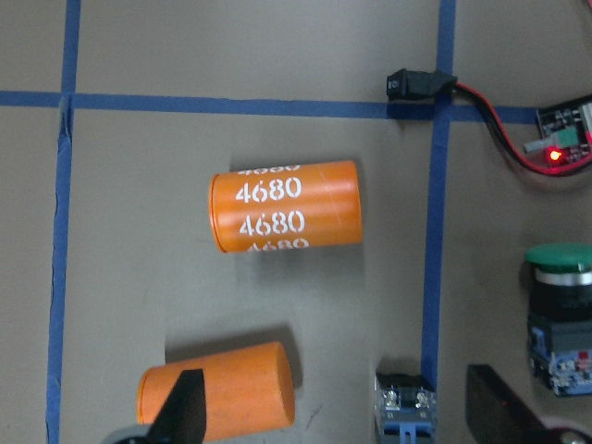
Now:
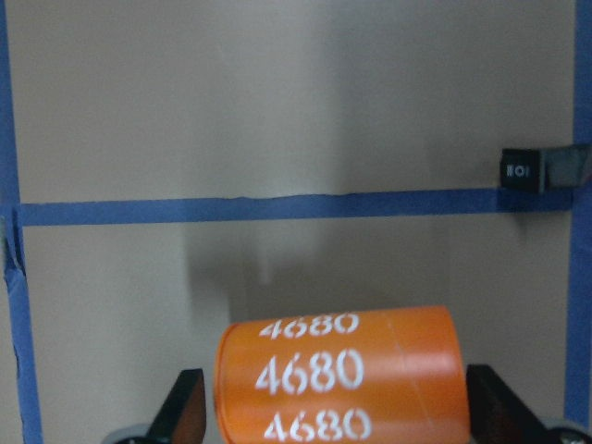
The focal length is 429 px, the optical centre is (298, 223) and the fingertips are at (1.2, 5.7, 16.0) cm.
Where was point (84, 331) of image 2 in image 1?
[108, 182]
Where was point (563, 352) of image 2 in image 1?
[426, 213]
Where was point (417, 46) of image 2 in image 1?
[337, 7]
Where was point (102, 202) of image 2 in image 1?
[130, 95]
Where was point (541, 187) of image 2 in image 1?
[403, 91]
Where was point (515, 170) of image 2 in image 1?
[392, 84]
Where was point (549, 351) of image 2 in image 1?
[417, 212]
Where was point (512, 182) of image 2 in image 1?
[391, 93]
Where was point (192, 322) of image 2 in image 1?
[190, 178]
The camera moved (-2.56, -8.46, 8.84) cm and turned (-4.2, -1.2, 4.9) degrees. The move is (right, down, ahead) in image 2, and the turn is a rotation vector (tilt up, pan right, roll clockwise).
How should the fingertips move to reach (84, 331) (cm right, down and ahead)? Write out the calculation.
Match in image 1: (108, 182)
Lens distortion: small
With the camera's turn undone = (108, 182) rotated by (4.2, 1.2, -4.9) degrees = (113, 167)
Parallax in y = 167 − 331 = -164 px
Pixels from centre = 167 − 223 = -56 px
Depth = (focal length × move down − pixels from centre × move ahead) ÷ parallax = (429 × (-8.46) − (-56) × 8.84) ÷ (-164) = (-3629.34 − (-495.04)) ÷ (-164) = -3134.3 ÷ (-164) = 19.1 cm
Right of the camera = (x − centre x) × depth ÷ focal length = (84 − 298) × 19.1 ÷ 429 = -9.5 cm
Down from the camera = (y − centre y) × depth ÷ focal length = (331 − 223) × 19.1 ÷ 429 = 4.8 cm
Offset = (right, down, depth) − fingertips = (-9.5, 4.8, 19.1) − (1.2, 5.7, 16.0) = (-10.7, -0.9, 3.1) cm
Is that point where the fingertips would close? no
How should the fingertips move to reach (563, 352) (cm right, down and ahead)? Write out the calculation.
Match in image 1: (426, 213)
Lens distortion: small
With the camera's turn undone = (426, 213) rotated by (4.2, 1.2, -4.9) degrees = (434, 170)
Parallax in y = 170 − 352 = -182 px
Pixels from centre = 170 − 223 = -53 px
Depth = (focal length × move down − pixels from centre × move ahead) ÷ parallax = (429 × (-8.46) − (-53) × 8.84) ÷ (-182) = (-3629.34 − (-468.52)) ÷ (-182) = -3160.82 ÷ (-182) = 17.4 cm
Right of the camera = (x − centre x) × depth ÷ focal length = (563 − 298) × 17.4 ÷ 429 = 10.7 cm
Down from the camera = (y − centre y) × depth ÷ focal length = (352 − 223) × 17.4 ÷ 429 = 5.2 cm
Offset = (right, down, depth) − fingertips = (10.7, 5.2, 17.4) − (1.2, 5.7, 16.0) = (9.5, -0.5, 1.4) cm
Is that point where the fingertips would close? no
